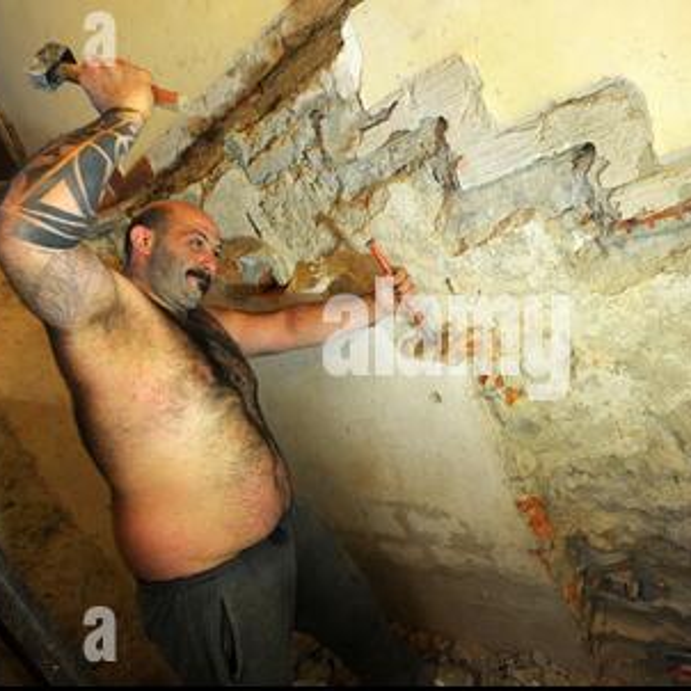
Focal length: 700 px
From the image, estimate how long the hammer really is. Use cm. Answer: My estimate is 31cm.
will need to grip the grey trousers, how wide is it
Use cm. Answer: 42cm
